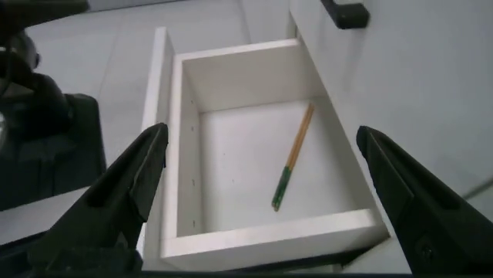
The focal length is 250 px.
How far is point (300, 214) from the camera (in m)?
0.40
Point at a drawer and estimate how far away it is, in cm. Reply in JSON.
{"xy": [232, 99], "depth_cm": 51.2}
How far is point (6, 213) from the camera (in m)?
0.35
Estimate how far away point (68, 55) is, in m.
1.31
